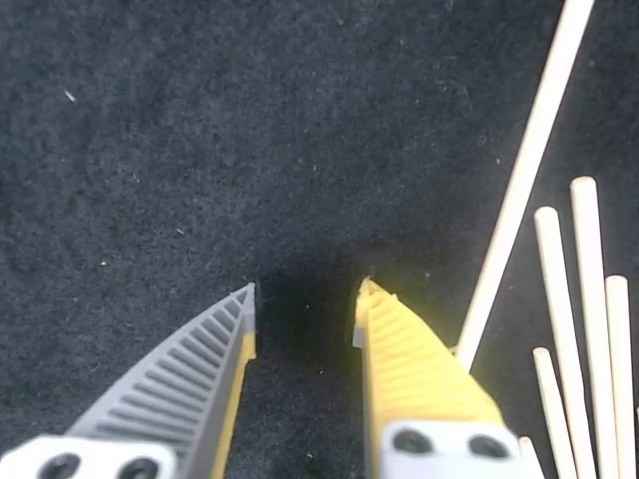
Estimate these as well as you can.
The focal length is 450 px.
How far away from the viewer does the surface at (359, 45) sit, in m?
I'd estimate 0.112 m.
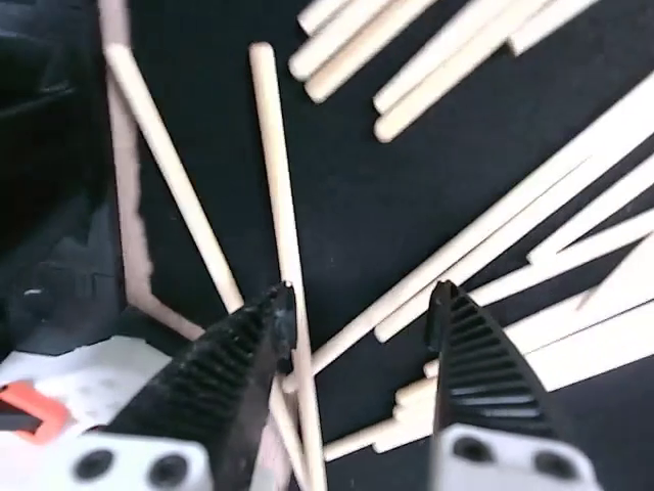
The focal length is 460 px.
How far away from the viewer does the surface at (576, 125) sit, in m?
I'd estimate 0.123 m.
